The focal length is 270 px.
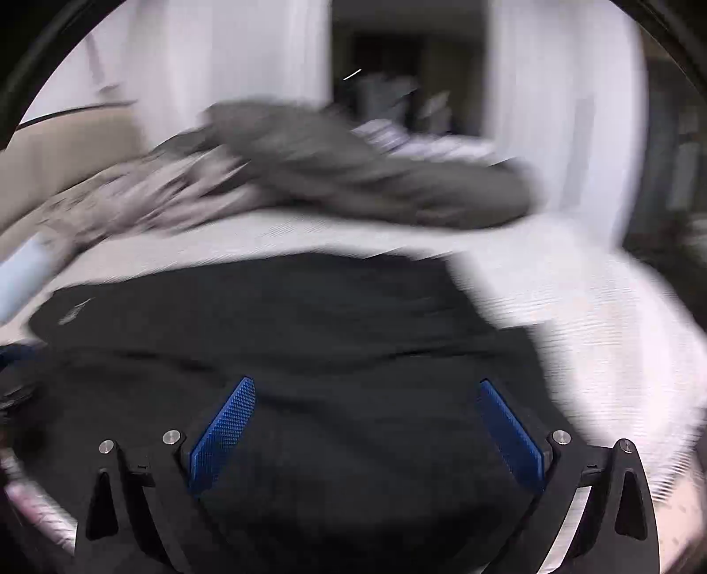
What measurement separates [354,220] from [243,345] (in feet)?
1.274

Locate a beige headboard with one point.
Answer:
[66, 146]

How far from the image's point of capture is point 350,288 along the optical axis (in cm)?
28.8

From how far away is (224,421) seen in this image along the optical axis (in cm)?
7.7

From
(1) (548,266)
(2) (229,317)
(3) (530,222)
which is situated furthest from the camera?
(3) (530,222)

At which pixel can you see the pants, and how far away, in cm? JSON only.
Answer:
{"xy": [309, 345], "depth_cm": 21.8}

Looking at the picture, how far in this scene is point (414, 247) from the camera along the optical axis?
43.4cm

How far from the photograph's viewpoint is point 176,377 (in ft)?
0.587

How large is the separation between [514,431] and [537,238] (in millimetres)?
553

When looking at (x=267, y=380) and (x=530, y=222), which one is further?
(x=530, y=222)

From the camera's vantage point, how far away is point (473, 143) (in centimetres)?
122.5

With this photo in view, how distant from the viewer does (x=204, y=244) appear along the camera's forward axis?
0.476 m

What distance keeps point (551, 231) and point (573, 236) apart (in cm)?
6.6

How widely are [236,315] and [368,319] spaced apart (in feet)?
0.432

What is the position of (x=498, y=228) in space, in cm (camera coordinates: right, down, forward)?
(30.0, -15.8, 52.0)

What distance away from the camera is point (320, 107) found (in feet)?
2.218

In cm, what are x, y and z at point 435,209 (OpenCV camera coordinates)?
(14.4, -17.4, 48.3)

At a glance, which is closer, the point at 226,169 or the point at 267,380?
the point at 267,380

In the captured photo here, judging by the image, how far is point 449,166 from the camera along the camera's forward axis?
484 mm
